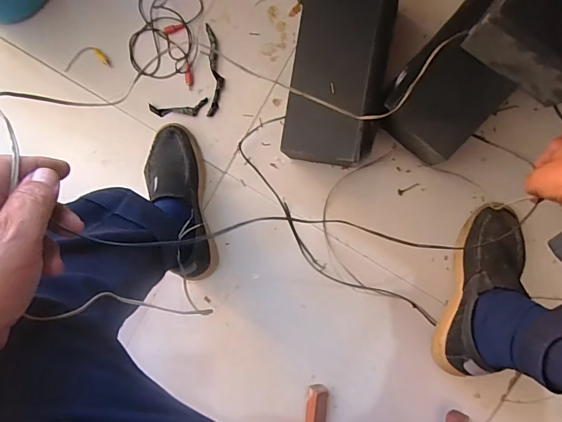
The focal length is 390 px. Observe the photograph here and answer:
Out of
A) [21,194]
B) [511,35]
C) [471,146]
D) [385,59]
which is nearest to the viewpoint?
[21,194]

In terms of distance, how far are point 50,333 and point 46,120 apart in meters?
0.536

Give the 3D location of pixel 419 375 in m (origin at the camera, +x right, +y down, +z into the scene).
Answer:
(0.234, 0.279, 0.658)

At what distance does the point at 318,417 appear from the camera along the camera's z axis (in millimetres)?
663

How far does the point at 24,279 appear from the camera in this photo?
0.216 meters

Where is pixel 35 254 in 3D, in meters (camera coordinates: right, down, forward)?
(-0.139, 0.025, 0.222)

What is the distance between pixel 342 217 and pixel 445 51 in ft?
0.954

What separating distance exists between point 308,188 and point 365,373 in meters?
0.336

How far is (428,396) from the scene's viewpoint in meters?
0.655

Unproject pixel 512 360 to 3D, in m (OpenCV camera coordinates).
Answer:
(0.294, 0.190, 0.492)

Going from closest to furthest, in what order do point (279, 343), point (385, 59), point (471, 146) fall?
point (385, 59)
point (471, 146)
point (279, 343)

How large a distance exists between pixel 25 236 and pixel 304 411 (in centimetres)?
60.5

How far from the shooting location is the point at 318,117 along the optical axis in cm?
54.2

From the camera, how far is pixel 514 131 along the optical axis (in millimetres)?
616

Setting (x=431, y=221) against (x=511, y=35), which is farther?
(x=431, y=221)

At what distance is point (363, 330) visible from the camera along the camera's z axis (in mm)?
673

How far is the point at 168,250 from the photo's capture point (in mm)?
531

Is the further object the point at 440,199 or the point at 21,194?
the point at 440,199

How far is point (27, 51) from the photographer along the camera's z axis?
2.292 feet

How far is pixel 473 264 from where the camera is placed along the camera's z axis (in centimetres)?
59.0

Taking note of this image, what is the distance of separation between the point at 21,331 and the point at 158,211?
0.869 ft

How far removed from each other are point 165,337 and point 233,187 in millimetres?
316

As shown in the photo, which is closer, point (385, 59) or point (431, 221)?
point (385, 59)
